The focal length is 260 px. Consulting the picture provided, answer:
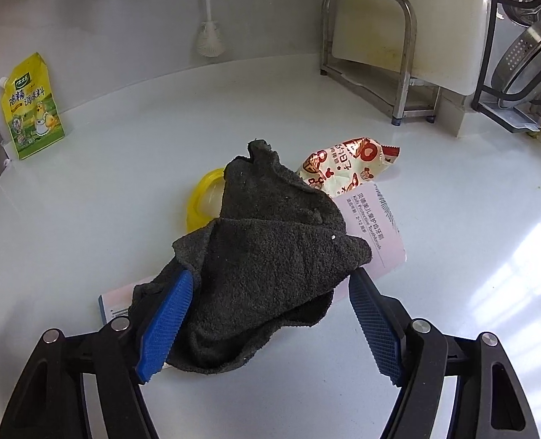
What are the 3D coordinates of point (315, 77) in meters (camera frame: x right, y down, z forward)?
(0.081, -0.252, 0.406)

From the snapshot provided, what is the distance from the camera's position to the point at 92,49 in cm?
27.7

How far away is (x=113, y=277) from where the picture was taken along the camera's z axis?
0.16 meters

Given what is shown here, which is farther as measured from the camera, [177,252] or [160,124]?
[160,124]

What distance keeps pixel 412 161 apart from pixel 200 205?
209mm

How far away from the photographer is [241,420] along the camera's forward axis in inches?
3.92

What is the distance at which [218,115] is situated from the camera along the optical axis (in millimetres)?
313

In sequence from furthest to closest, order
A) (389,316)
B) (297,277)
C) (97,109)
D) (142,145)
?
(97,109), (142,145), (297,277), (389,316)

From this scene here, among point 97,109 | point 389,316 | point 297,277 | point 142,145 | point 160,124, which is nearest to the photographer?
point 389,316

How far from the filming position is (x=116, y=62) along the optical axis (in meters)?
0.31

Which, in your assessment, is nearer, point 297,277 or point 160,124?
point 297,277

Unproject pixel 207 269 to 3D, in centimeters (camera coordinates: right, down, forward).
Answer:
(-2.9, 2.4, 11.8)

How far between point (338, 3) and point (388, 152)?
0.31 meters

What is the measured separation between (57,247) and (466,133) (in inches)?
19.50

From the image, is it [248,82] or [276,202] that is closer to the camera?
[276,202]

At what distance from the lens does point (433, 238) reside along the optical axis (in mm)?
168

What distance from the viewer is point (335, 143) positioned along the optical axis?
25.4cm

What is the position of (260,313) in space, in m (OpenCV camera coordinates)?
(-0.004, 0.040, 0.106)

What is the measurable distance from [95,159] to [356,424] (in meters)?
0.36

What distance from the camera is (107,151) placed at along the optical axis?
27.5cm

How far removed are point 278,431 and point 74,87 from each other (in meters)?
0.52

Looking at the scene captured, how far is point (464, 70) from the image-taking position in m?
0.17

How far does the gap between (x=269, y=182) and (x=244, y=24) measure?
358mm
